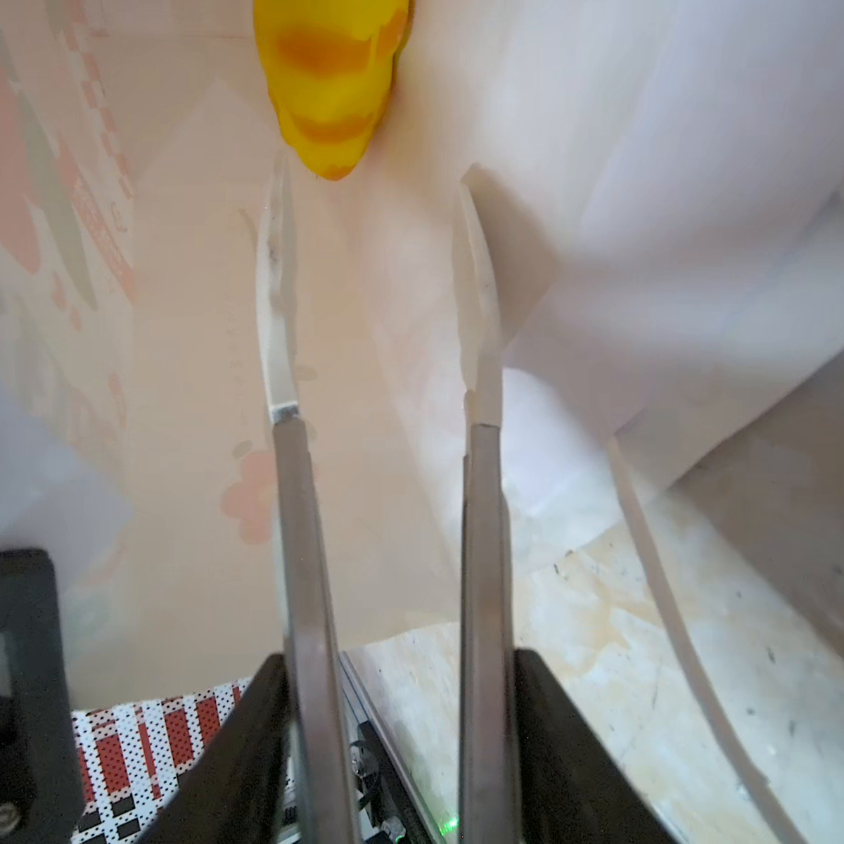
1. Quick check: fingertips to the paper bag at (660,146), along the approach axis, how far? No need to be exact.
Something like 0.04 meters.
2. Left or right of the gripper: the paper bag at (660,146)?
From what I can see, right.
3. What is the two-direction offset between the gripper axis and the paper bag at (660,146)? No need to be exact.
Move 0.05 meters right and 0.09 meters up.
